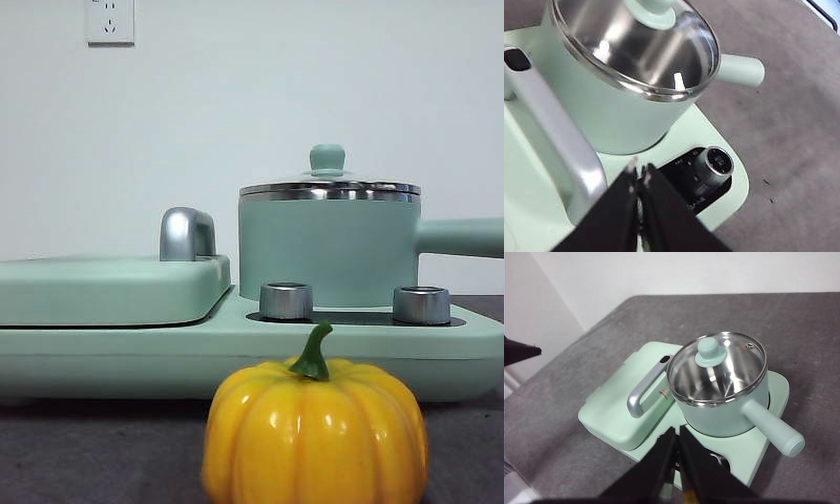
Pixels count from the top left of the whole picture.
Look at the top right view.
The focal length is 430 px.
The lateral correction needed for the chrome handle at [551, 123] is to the left.
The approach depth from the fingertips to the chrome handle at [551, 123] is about 151 millimeters.
